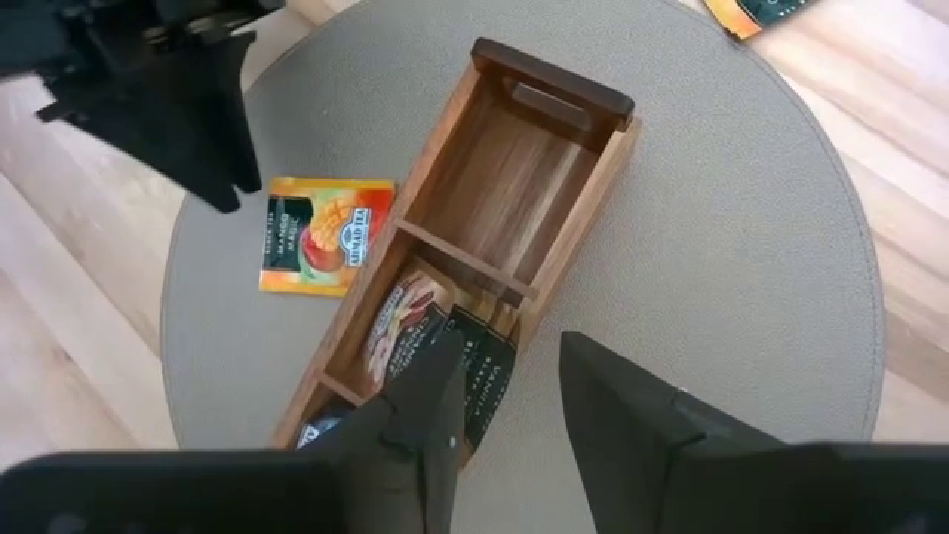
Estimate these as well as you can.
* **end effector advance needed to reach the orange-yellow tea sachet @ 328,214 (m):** 0.17
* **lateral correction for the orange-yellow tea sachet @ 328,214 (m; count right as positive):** -0.09
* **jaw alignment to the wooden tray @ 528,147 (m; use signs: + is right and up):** +0.02, +0.03
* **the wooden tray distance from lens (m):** 0.24
